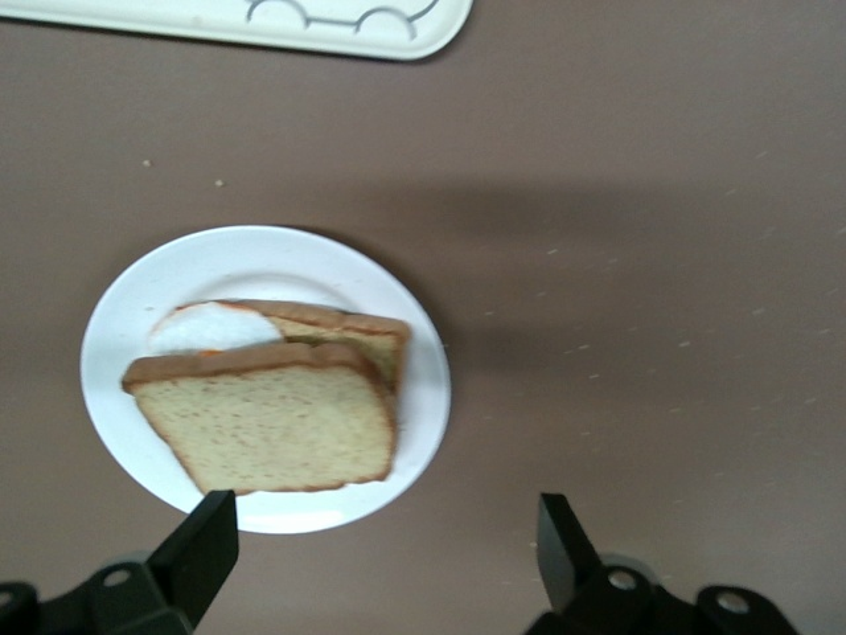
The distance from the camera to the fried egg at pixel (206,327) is 307 millimetres.
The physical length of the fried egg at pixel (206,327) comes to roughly 73 millimetres.
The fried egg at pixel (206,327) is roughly 30 millimetres across.
